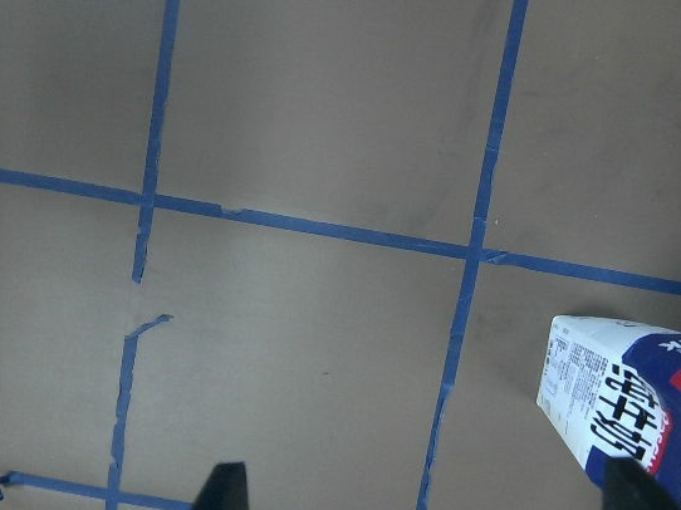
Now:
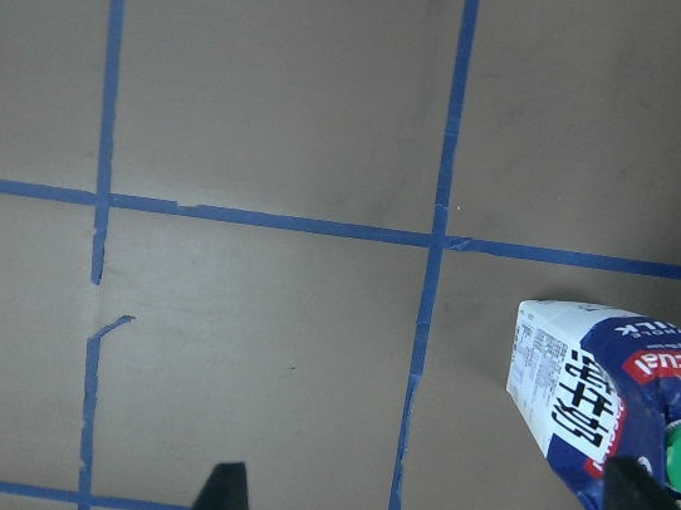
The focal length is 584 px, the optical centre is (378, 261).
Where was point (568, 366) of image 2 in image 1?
[609, 379]
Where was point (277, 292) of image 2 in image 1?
[314, 297]
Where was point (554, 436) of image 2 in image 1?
[594, 448]
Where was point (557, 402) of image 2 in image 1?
[596, 415]
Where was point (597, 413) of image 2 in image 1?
[639, 427]
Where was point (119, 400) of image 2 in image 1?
[153, 398]
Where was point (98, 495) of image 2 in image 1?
[127, 492]
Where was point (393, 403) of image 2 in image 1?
[424, 412]
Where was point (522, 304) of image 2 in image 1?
[555, 319]
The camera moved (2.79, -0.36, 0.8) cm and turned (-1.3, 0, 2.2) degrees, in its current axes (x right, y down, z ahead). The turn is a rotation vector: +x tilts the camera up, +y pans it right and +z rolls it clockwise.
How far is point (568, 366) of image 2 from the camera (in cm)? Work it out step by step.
Match in image 1: (609, 379)
Lens distortion: small
Corrected for the turn = (609, 379) rotated by (1.3, 0, -2.2) degrees = (612, 356)
Parallax in x = 612 - 568 = 44 px
Pixels from centre = 612 - 378 = 234 px
Depth = (focal length × move right - pixels from centre × move ahead) / parallax = (584 × 2.79 - 234 × 0.8) / 44 = (1629.36 - 187.2) / 44 = 1442.16 / 44 = 32.8 cm
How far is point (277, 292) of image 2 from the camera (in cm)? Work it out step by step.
Match in image 1: (314, 297)
Lens distortion: small
Corrected for the turn = (314, 297) rotated by (1.3, 0, -2.2) degrees = (315, 286)
Parallax in x = 315 - 277 = 38 px
Pixels from centre = 315 - 378 = -63 px
Depth = (focal length × move right - pixels from centre × move ahead) / parallax = (584 × 2.79 - (-63) × 0.8) / 38 = (1629.36 - (-50.4)) / 38 = 1679.76 / 38 = 44.2 cm
